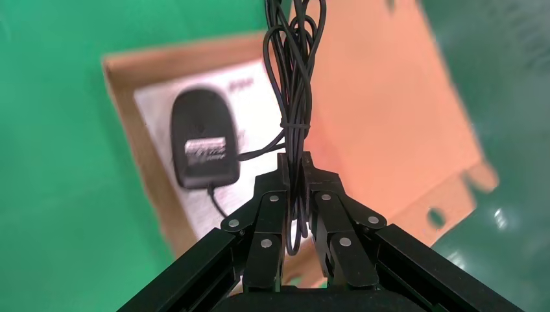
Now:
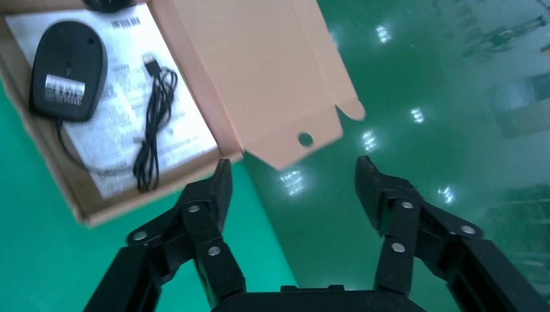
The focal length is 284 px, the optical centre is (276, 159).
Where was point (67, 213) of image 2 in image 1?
out of view
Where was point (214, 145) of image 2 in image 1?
hidden
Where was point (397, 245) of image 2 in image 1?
on the gripper
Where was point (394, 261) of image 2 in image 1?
on the gripper
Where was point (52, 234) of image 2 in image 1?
out of view
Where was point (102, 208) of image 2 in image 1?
hidden
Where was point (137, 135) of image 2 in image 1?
hidden
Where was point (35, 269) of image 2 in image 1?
out of view
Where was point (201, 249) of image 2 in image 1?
on the gripper
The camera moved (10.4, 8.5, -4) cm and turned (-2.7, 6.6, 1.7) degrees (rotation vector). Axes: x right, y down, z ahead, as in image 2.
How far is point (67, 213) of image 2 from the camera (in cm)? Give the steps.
Match in image 1: out of view, so can't triangulate
Estimated depth ≈ 28.4 cm
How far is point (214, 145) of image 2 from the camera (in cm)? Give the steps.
Match in image 1: hidden, so can't triangulate
Estimated depth ≈ 38.6 cm
